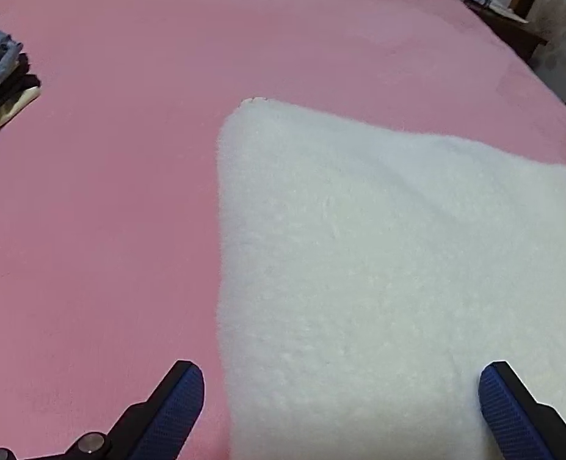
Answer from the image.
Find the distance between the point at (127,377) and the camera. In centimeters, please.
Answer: 18.6 cm
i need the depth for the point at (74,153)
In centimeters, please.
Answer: 29.5 cm
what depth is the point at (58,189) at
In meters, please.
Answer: 0.267 m
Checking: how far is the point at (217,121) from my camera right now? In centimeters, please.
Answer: 34.1 cm
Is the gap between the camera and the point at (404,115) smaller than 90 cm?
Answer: yes
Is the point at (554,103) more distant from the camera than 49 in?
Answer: no
